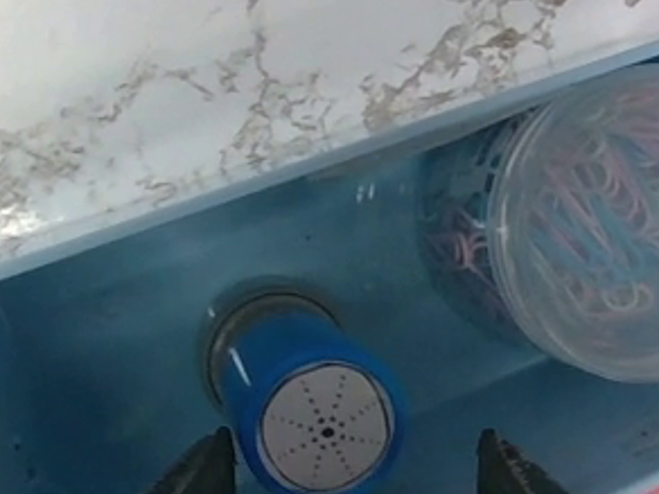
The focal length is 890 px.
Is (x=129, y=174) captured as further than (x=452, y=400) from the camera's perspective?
No

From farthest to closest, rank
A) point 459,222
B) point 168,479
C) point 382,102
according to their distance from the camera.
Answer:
point 382,102
point 459,222
point 168,479

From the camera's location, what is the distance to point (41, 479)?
0.558 feet

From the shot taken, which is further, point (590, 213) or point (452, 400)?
point (452, 400)

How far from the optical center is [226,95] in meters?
0.198

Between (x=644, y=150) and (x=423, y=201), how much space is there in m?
0.054

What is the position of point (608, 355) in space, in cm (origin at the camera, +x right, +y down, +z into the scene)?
(5.4, 2.1, 16.9)

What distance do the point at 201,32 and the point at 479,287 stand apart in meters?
0.080

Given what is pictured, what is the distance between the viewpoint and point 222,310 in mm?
199

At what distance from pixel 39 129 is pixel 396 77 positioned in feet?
0.259

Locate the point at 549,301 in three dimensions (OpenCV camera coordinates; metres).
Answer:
(0.043, 0.011, 0.170)

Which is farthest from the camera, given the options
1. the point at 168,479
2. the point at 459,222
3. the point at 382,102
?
the point at 382,102

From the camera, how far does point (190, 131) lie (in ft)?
0.646

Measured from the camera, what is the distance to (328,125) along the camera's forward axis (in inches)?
8.04

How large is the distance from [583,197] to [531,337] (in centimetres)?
2.9

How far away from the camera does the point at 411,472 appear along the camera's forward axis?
18.2 centimetres

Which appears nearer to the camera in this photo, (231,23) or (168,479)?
(168,479)

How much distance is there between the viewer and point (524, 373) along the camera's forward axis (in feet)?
0.706

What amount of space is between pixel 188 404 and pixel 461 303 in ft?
0.221

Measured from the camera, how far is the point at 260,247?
202 millimetres

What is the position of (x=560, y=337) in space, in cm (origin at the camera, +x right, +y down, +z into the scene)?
(4.5, 1.8, 16.9)

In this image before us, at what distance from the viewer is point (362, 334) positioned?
21.1 cm

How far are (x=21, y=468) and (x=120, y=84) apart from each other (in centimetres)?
8.2
